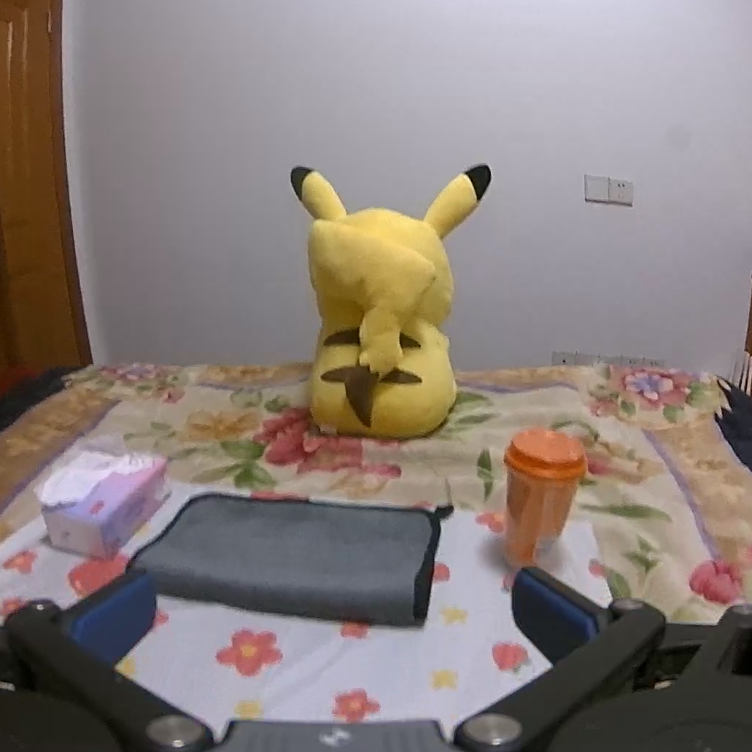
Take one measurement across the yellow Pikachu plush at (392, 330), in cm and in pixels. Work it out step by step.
Real size ~ 36.4 cm
Opposite edges: (391, 211), (394, 438)
Size in pixels = sqrt((394 - 391)**2 + (438 - 211)**2) = 227 px
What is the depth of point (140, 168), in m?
1.738
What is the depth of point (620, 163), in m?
1.417
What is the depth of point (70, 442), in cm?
85.9
